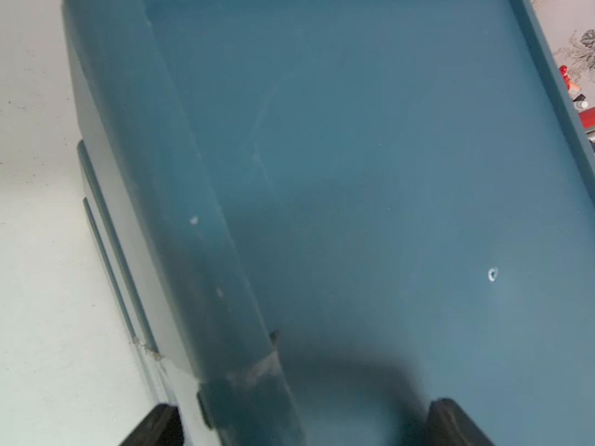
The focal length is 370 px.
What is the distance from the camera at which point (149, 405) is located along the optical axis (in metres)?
0.265

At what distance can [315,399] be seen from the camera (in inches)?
3.35

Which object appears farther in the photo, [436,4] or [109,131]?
[436,4]

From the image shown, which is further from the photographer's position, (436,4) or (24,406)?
(24,406)

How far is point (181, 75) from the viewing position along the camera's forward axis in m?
0.085

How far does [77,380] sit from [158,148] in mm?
240

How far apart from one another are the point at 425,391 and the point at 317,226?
52mm

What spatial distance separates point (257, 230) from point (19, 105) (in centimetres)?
27.6

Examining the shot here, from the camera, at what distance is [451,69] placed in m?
0.137

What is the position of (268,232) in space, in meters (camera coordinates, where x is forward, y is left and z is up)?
(0.088, 0.007, -0.002)

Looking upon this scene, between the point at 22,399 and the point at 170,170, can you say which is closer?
the point at 170,170

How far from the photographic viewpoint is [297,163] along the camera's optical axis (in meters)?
0.095

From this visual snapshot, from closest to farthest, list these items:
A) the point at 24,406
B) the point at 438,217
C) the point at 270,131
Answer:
the point at 270,131 < the point at 438,217 < the point at 24,406

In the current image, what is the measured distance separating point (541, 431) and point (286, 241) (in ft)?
0.344

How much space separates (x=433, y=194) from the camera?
0.119 metres

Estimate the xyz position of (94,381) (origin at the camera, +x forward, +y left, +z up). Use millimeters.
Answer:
(254, 137, -99)

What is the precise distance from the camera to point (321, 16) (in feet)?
0.360

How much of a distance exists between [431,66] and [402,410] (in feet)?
0.352

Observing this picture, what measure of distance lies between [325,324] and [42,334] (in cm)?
23.8

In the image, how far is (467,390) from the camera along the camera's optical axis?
10.8cm

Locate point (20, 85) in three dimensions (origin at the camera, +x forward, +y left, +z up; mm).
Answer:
(271, 203, 95)

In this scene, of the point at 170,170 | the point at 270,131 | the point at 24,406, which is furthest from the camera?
the point at 24,406

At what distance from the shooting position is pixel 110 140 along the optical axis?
7.4 centimetres
